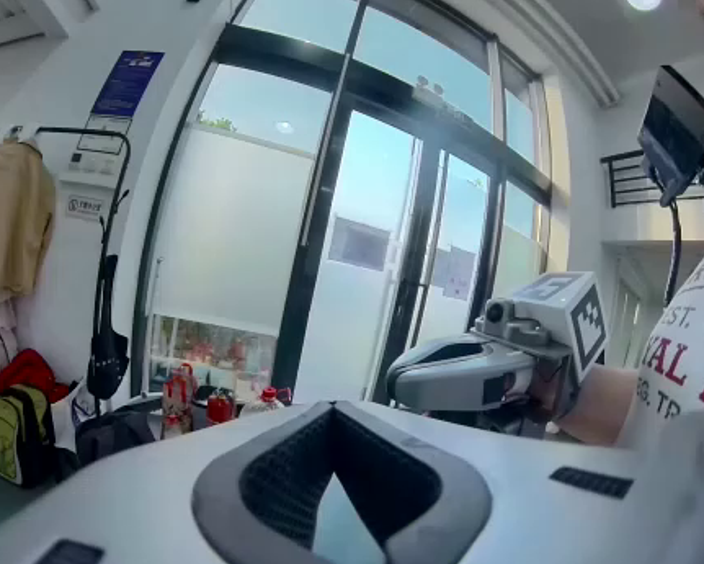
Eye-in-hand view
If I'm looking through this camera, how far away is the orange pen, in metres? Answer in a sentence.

This image doesn't seem to have an orange pen in it.

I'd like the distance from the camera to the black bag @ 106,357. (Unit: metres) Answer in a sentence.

Relative to the camera, the black bag @ 106,357 sits at a depth of 0.66 m.

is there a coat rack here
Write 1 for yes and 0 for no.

1

